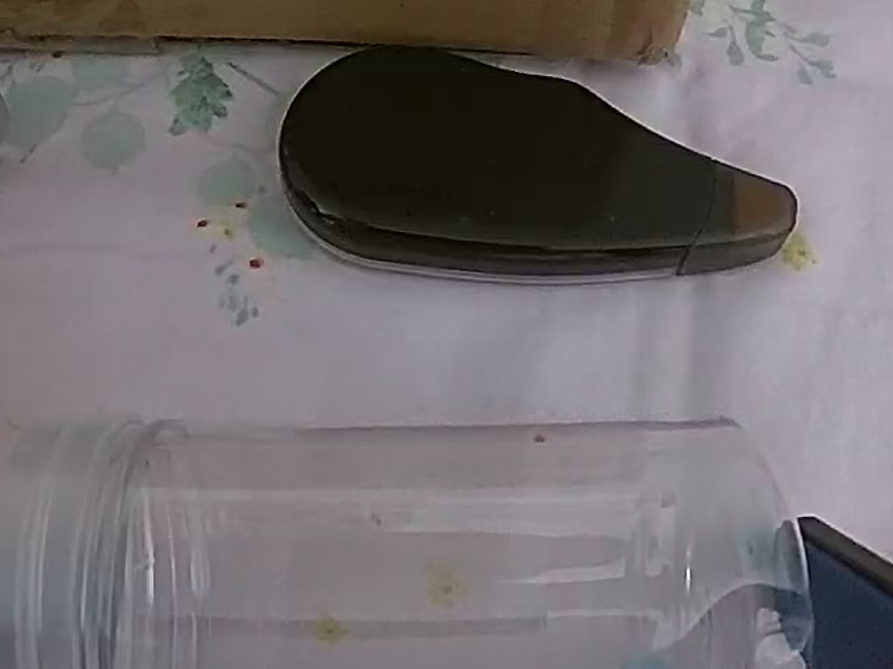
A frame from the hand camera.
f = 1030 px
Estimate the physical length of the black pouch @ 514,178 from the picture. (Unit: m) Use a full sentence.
The estimated length of the black pouch @ 514,178 is 0.087 m.
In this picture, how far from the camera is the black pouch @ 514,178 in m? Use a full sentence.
In this image, the depth of the black pouch @ 514,178 is roughly 0.164 m.
